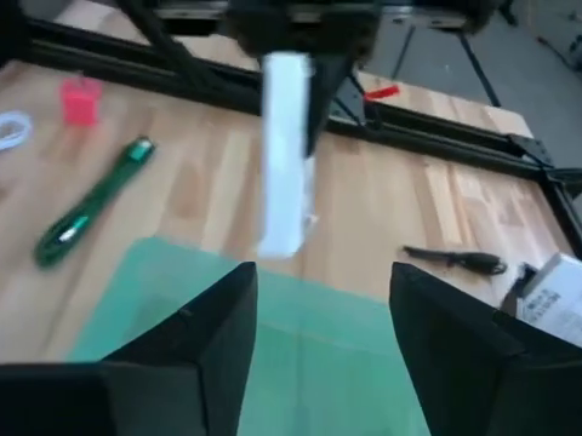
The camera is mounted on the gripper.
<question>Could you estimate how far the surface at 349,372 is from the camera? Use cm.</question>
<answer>~32.9 cm</answer>
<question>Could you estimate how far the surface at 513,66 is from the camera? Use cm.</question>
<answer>~303.5 cm</answer>
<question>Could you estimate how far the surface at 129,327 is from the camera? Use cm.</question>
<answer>~30.7 cm</answer>
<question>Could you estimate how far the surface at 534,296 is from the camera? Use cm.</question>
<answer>~36.8 cm</answer>
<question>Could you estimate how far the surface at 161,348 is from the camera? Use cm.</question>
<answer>~6.2 cm</answer>
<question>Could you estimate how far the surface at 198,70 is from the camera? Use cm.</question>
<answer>~48.1 cm</answer>
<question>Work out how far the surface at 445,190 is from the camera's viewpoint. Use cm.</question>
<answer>~51.0 cm</answer>
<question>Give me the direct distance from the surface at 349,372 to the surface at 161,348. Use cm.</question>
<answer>~29.6 cm</answer>
